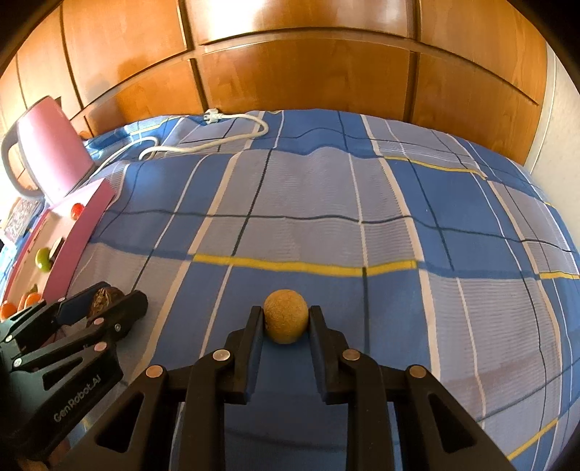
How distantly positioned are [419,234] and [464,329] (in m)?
0.080

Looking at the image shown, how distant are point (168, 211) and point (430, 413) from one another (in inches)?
9.69

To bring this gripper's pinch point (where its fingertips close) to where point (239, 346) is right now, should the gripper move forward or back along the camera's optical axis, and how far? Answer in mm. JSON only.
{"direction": "back", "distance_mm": 44}

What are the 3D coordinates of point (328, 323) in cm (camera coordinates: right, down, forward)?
(2.5, 4.0, 12.2)

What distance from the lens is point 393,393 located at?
2.43 inches

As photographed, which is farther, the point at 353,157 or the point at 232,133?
the point at 232,133

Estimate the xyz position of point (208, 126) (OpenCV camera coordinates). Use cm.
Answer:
(-13.4, -22.1, 32.7)

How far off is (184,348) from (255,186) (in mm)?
155

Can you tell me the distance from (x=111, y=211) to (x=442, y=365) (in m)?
0.360

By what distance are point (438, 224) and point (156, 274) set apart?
0.785 ft

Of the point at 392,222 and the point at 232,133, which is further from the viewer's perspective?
the point at 232,133

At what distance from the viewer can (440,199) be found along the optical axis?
0.178 metres

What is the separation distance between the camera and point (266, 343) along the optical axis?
0.387 feet

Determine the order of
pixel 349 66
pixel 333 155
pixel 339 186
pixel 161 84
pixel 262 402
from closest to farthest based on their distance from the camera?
pixel 262 402
pixel 339 186
pixel 333 155
pixel 349 66
pixel 161 84

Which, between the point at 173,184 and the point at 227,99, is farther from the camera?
the point at 227,99

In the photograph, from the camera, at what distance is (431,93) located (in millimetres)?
257

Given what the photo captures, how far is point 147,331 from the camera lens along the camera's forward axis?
0.410 ft

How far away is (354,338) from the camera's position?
11.4 centimetres

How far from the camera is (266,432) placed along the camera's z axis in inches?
3.33

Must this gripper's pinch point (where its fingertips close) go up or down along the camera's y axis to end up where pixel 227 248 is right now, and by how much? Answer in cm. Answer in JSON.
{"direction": "up", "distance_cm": 4.0}

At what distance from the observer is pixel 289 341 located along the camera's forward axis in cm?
11.1

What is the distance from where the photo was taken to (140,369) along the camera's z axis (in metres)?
0.106

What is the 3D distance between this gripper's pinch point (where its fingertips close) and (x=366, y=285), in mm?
53

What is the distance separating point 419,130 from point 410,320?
0.325 m

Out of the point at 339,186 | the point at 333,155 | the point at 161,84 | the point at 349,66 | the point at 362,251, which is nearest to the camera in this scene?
the point at 362,251

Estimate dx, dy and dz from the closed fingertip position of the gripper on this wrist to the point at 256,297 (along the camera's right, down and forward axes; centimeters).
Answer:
(-1.9, -0.9, 0.8)

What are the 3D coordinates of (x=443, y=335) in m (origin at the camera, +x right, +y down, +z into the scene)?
(0.097, 0.051, 0.105)
